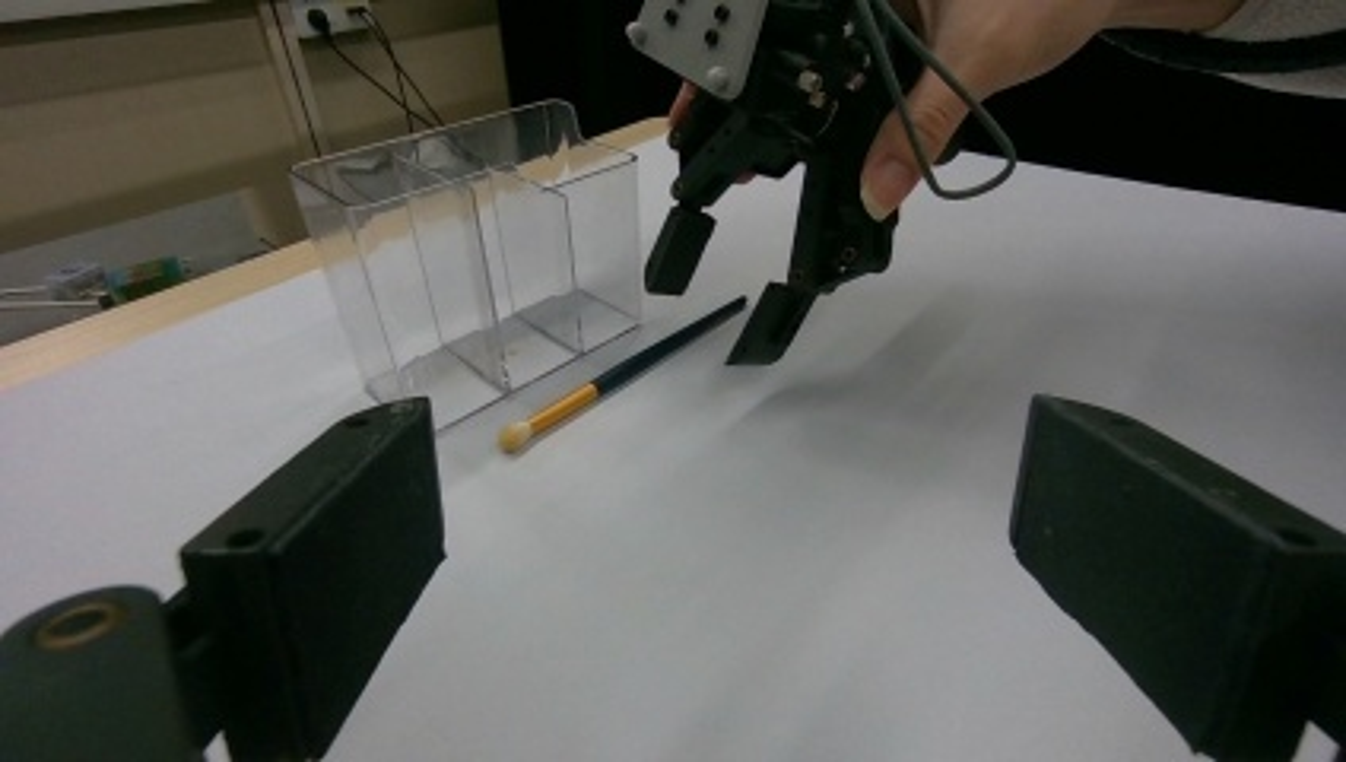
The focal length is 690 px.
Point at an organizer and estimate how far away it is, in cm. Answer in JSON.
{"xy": [474, 214], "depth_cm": 25.1}
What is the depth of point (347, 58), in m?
1.486
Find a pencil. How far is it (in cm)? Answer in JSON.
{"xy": [642, 360], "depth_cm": 32.0}
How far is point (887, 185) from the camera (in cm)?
22.1
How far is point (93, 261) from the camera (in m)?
1.808
